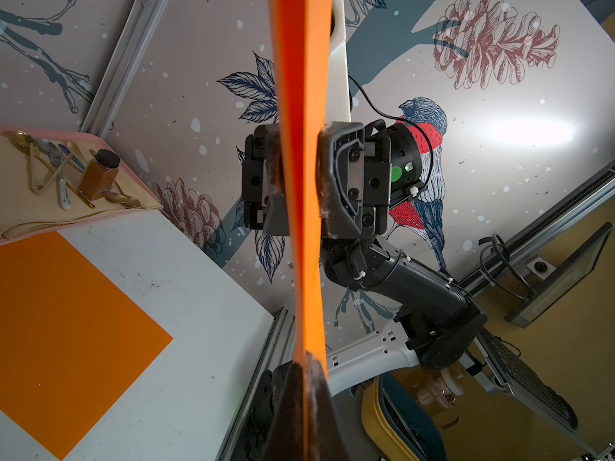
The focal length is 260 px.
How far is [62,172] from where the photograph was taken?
1.825 ft

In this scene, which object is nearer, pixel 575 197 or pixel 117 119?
pixel 575 197

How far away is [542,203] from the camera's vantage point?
2.004ft

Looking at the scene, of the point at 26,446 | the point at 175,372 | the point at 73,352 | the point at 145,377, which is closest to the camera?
the point at 26,446

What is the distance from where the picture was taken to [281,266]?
0.773 meters

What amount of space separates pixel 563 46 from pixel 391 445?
2.944 feet

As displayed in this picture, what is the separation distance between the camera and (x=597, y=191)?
1.826 feet

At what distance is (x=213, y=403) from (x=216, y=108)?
62.0 cm

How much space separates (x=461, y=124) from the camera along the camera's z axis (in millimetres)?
587

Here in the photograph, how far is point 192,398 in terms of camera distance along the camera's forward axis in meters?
0.458

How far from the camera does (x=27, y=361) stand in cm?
34.2

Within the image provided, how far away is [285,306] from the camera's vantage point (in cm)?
81.4

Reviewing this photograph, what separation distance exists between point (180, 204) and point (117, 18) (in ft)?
1.442

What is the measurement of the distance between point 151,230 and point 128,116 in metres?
0.319

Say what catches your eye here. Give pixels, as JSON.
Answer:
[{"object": "orange paper", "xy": [301, 80]}]

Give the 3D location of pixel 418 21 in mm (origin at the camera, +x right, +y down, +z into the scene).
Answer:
(232, -412, 540)

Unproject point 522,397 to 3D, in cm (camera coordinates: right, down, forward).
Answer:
(40.8, 29.8, 50.8)

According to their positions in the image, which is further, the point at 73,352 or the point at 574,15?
the point at 574,15
